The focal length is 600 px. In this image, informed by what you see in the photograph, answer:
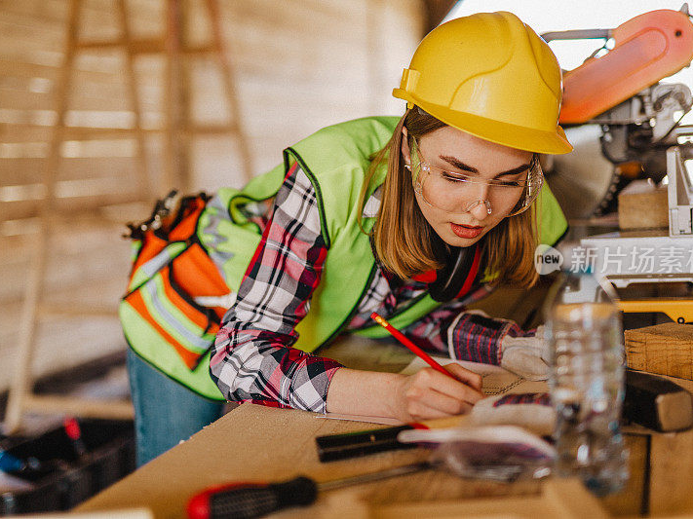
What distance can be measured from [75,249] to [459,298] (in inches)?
86.3

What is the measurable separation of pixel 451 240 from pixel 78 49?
6.52ft

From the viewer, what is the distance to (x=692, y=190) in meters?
1.13

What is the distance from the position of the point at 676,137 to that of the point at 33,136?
8.18 ft

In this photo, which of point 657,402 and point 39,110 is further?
point 39,110

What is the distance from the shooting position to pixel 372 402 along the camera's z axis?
92 cm

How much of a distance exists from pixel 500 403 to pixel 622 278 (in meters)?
0.46

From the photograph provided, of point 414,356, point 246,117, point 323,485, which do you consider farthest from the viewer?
point 246,117

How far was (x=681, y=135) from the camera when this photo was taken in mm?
1323

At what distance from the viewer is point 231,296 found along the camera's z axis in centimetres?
138

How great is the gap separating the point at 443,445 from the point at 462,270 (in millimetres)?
564

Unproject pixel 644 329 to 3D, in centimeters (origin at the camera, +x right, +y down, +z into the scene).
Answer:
(54, 13, 107)

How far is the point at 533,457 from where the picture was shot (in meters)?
0.69

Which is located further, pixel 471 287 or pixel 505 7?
pixel 505 7

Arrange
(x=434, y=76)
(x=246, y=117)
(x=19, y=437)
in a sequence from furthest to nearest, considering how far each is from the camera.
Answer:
(x=246, y=117) > (x=19, y=437) > (x=434, y=76)

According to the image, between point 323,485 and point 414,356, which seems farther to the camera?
point 414,356

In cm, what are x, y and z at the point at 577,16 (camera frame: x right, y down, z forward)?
(196, -207, 504)

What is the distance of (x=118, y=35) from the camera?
2.96 metres

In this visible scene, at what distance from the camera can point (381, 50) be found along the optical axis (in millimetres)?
5989

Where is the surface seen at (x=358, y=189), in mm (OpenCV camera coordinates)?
(23, -136, 1161)

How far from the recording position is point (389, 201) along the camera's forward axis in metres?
1.16

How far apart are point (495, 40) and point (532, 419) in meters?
0.60

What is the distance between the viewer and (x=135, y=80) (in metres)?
2.70
